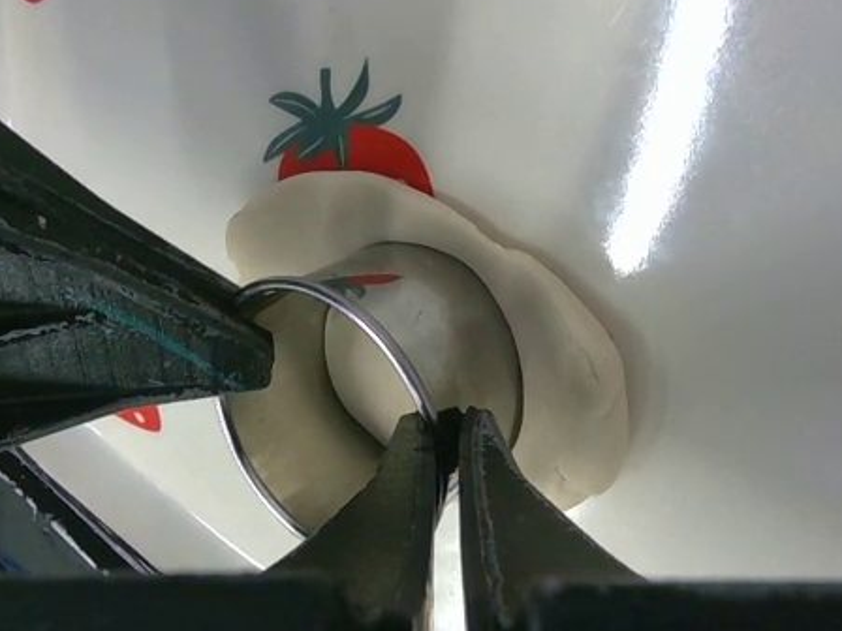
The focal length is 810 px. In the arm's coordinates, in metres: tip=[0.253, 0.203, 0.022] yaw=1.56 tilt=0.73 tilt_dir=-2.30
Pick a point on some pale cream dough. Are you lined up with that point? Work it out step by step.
Pale cream dough: pixel (333, 213)
Where the gripper would land if lowered straight down: (503, 389)
Error right in the image ≈ -0.046 m
Error up in the image ≈ 0.028 m
Image right, in the arm's axes = (cos(yaw), sin(yaw)) = (cos(1.56), sin(1.56)) = (0.011, 1.000)
Image up, in the arm's axes = (-sin(yaw), cos(yaw)) = (-1.000, 0.011)
Move = error right · image right + error up · image up = -0.046 · (0.011, 1.000) + 0.028 · (-1.000, 0.011) = (-0.029, -0.046) m
Target = tip + move = (0.253, 0.203) + (-0.029, -0.046) = (0.224, 0.157) m
Length of the move = √((-0.029)² + (-0.046)²) = 0.054 m
Lined up (within 0.02 m)? 0.054 ≥ 0.02, so no
